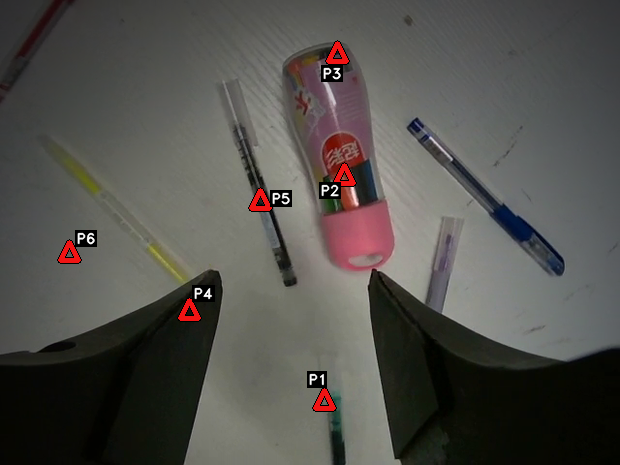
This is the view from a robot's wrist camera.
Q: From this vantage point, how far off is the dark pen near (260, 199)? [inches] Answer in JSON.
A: {"value_in": 10.0}
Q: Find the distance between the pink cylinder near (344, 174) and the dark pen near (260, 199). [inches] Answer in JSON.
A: {"value_in": 2.5}
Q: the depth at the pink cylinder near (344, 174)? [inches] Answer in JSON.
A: {"value_in": 8.7}
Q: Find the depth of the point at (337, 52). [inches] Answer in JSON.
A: {"value_in": 8.3}
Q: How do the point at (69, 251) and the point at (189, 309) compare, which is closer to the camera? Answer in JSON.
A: {"value": "point at (189, 309)"}
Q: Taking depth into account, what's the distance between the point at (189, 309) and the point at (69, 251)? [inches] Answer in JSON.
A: {"value_in": 7.8}
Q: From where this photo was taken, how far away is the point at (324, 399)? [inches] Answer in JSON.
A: {"value_in": 10.8}
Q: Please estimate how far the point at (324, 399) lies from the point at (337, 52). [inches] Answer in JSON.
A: {"value_in": 9.1}
